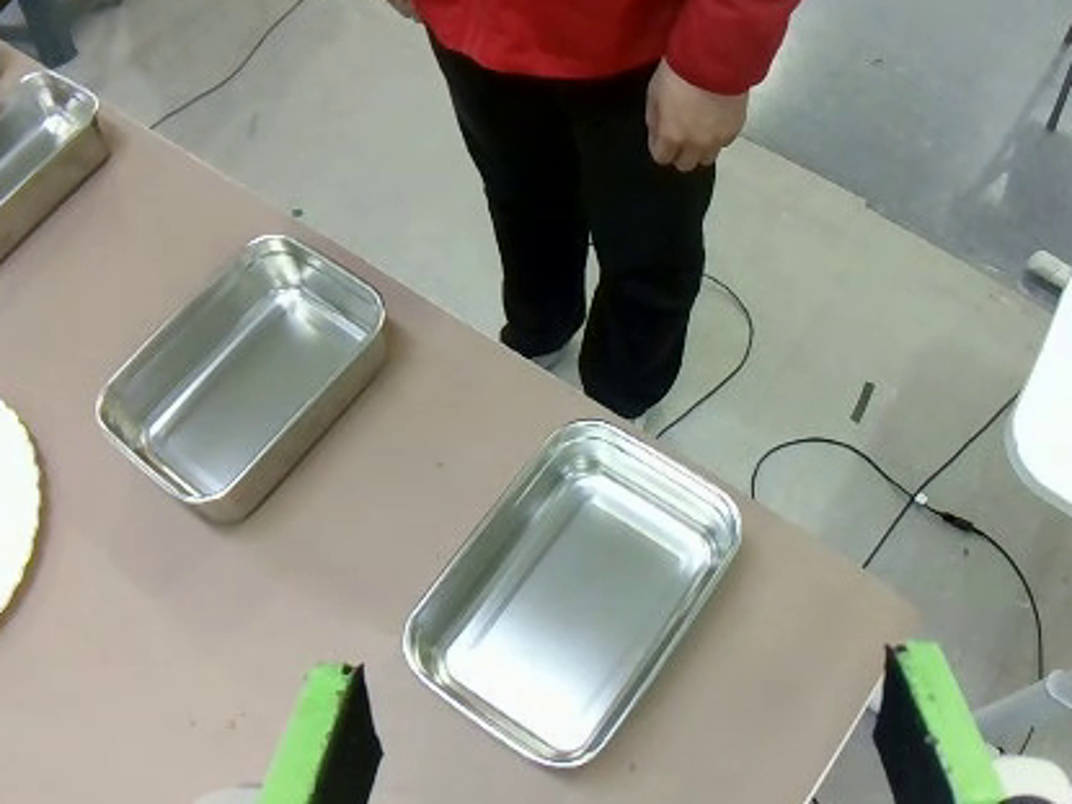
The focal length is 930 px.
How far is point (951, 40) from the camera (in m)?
2.132
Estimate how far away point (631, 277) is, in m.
1.201
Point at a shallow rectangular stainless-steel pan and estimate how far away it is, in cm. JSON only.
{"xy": [572, 593], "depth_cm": 55.8}
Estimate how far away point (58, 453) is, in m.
0.599
